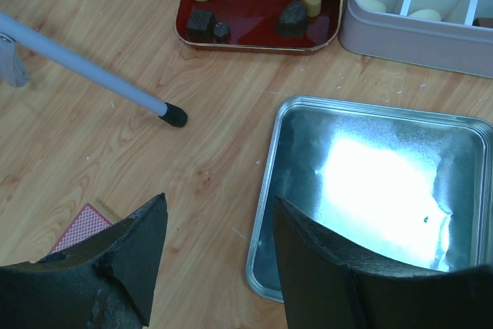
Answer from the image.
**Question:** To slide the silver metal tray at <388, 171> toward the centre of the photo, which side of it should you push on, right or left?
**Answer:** Right

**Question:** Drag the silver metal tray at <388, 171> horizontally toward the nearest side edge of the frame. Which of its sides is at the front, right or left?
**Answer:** Right

